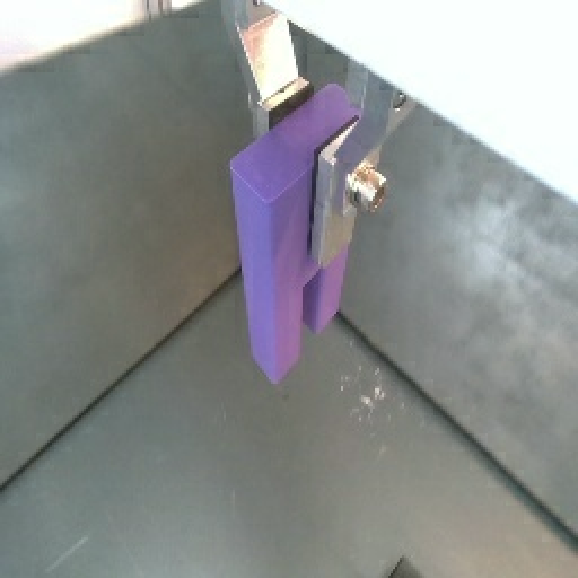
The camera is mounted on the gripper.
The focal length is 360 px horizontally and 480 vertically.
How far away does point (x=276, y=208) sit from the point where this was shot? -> about 12.4 centimeters
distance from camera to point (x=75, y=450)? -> about 29.9 centimeters
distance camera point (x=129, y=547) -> about 26.7 centimeters
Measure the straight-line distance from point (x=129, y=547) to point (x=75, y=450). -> about 8.1 centimeters
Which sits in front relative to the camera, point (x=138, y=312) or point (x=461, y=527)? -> point (x=461, y=527)
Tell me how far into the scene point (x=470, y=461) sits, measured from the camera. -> about 31.7 centimeters
